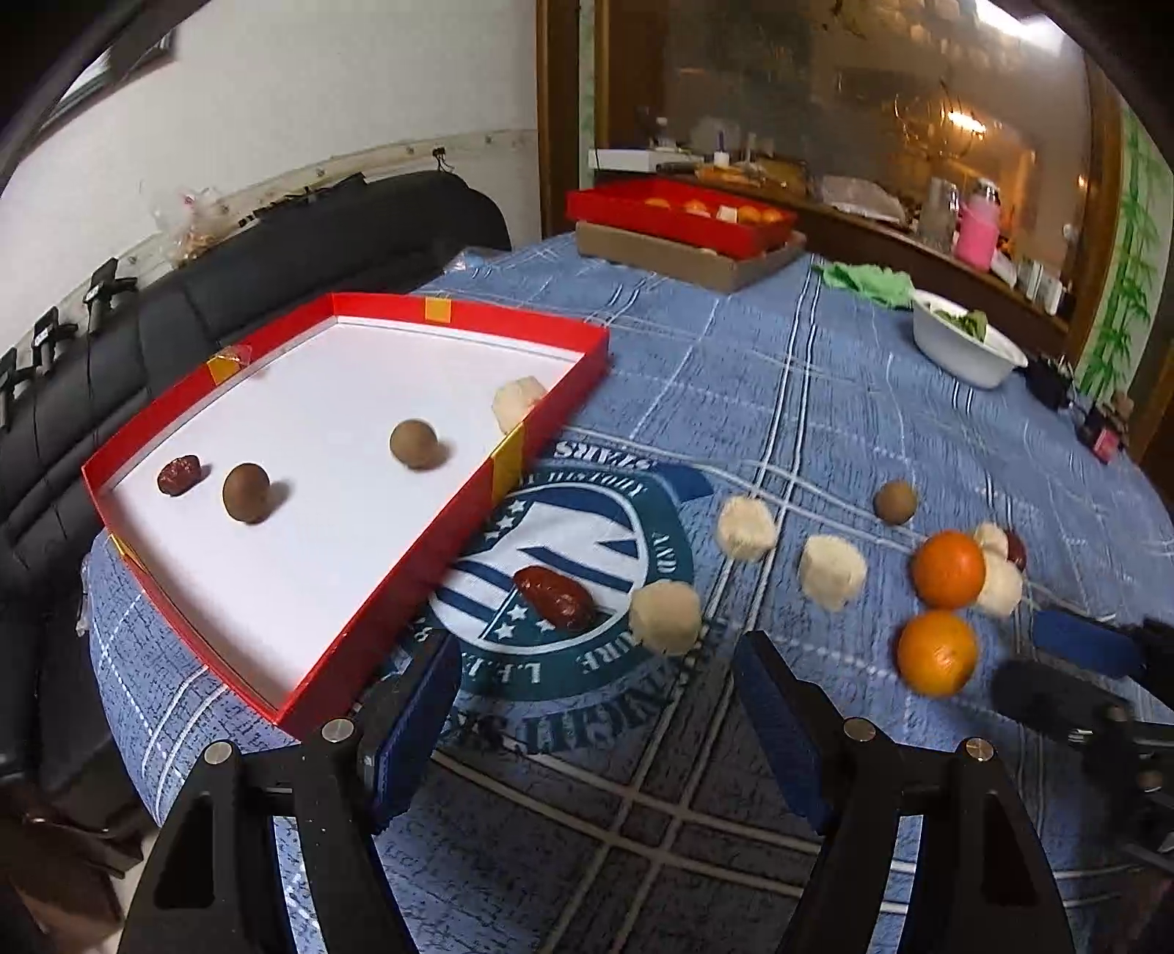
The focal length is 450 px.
**Is the red tray at (617, 203) supposed to come closer to the camera or go farther from the camera to get to the wrinkled dark red date at (560, 597)?**
Closer.

**From where the camera sits, is the red tray at (617, 203) closer or farther than the brown round fruit at (246, 485)?**
Farther.

**With the brown round fruit at (246, 485) as the reference, is the wrinkled dark red date at (560, 597) to its left or right in the image?**
Right.

**If the robot picked up the red tray at (617, 203), which horizontal direction would it need to carry it to reach the brown round fruit at (246, 485)?**
Left.

